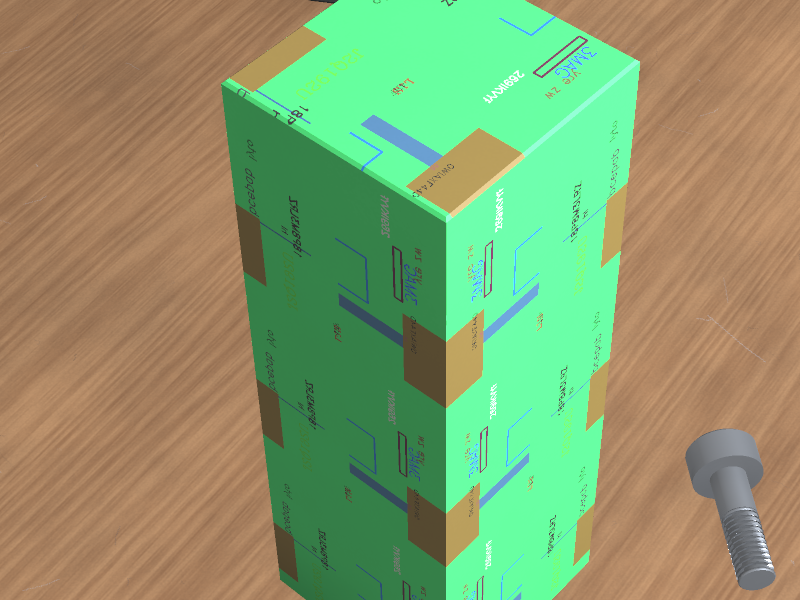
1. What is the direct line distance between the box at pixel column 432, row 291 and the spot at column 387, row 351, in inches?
about 1.4 in
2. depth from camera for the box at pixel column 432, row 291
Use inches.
about 16.2 in
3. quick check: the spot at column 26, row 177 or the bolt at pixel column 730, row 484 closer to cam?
the bolt at pixel column 730, row 484
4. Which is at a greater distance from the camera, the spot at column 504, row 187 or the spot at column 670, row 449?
the spot at column 670, row 449
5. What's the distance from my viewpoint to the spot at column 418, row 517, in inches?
about 19.0 in
